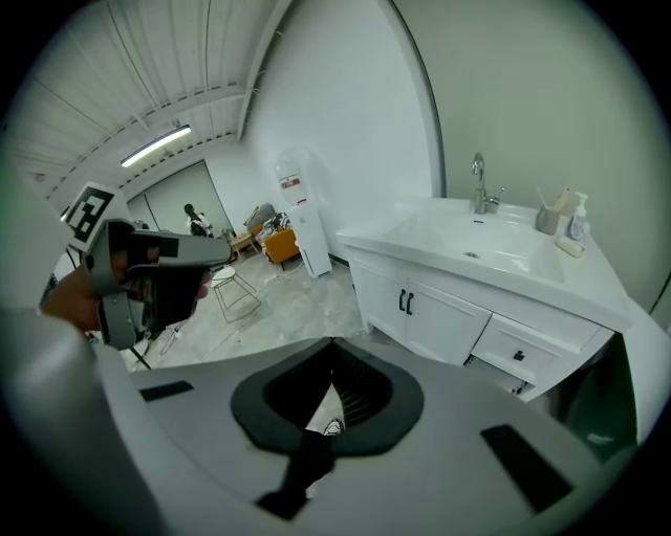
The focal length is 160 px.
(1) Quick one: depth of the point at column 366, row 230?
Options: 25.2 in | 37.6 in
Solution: 25.2 in
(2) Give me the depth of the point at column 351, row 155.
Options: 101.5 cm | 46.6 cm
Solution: 101.5 cm
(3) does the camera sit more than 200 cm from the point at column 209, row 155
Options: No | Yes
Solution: Yes
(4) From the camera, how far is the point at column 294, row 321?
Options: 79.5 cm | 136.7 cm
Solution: 136.7 cm
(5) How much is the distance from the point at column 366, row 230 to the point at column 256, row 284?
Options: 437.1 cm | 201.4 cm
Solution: 201.4 cm
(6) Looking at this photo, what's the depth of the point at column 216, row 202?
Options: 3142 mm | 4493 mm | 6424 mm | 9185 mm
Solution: 3142 mm
